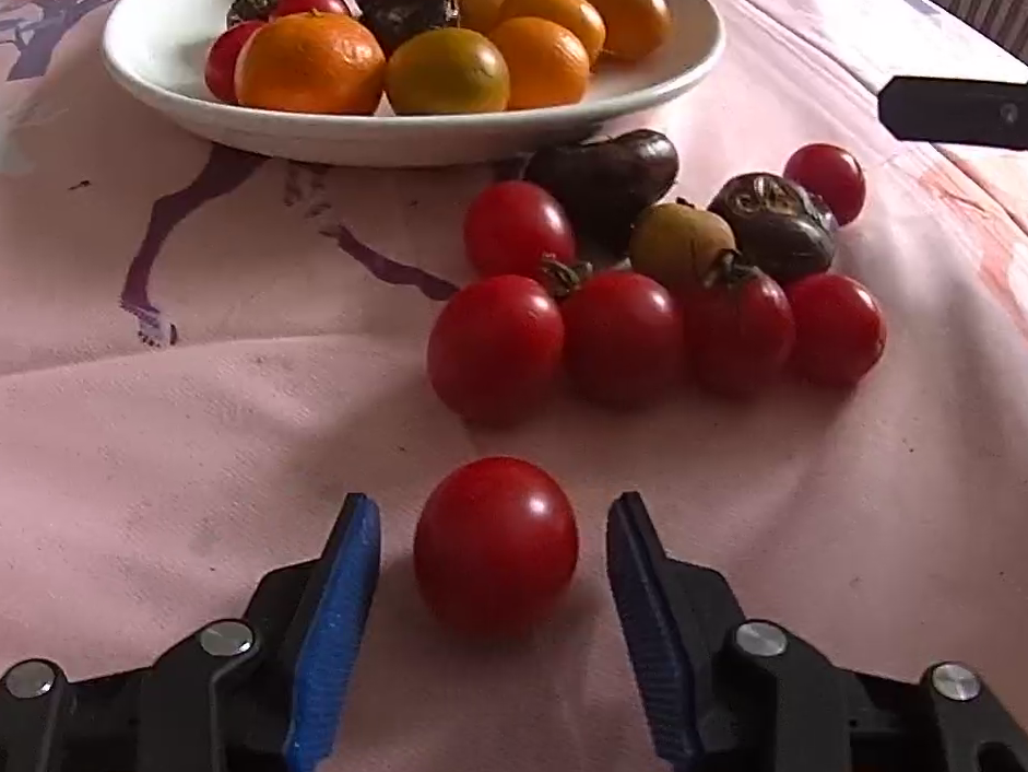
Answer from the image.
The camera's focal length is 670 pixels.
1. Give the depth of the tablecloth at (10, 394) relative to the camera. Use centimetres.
14.4
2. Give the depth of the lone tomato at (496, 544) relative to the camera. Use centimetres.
10.3
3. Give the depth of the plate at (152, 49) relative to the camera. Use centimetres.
23.2
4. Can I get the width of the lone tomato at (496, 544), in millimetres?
28
